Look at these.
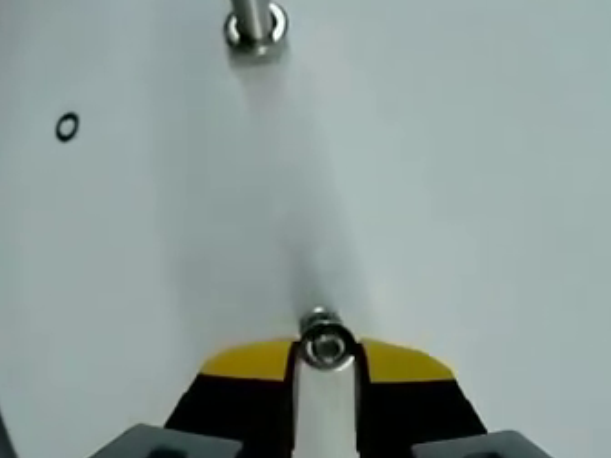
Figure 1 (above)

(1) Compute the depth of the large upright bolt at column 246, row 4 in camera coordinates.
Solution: 6.2 inches
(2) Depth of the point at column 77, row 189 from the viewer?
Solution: 7.5 inches
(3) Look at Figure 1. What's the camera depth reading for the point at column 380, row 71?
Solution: 7.8 inches
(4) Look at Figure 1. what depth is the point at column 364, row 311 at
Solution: 7.1 inches
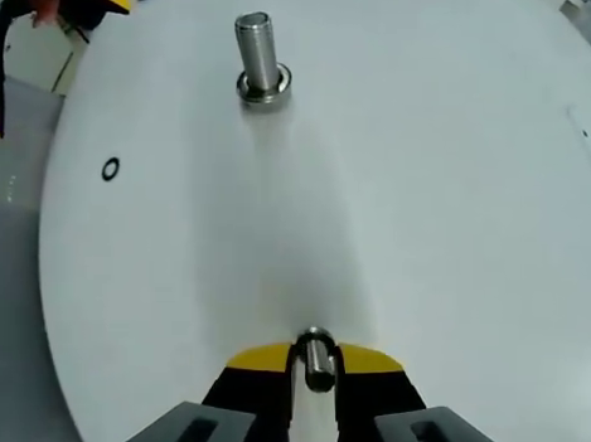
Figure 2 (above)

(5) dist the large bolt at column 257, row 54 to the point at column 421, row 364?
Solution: 7.5 inches
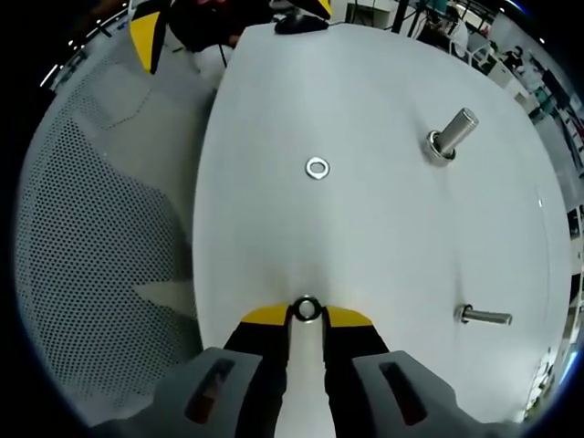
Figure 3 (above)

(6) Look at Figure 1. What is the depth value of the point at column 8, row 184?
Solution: 7.5 inches
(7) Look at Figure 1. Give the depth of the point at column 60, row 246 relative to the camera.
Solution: 7.3 inches
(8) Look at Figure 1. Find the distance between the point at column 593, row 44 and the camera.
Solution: 8.0 inches
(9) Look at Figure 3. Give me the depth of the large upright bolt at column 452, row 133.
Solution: 4.4 inches
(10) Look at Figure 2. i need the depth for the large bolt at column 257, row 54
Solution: 4.8 inches
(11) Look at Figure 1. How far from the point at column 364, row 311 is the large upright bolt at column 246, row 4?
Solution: 6.1 inches
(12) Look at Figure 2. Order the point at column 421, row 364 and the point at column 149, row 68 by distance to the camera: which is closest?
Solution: the point at column 421, row 364
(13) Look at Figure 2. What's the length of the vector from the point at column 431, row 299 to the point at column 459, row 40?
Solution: 9.9 inches
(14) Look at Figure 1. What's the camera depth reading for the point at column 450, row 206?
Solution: 7.4 inches
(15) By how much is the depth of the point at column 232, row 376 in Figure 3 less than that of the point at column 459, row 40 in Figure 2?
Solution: 5.6 inches
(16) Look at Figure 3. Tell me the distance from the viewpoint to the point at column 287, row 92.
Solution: 6.7 inches
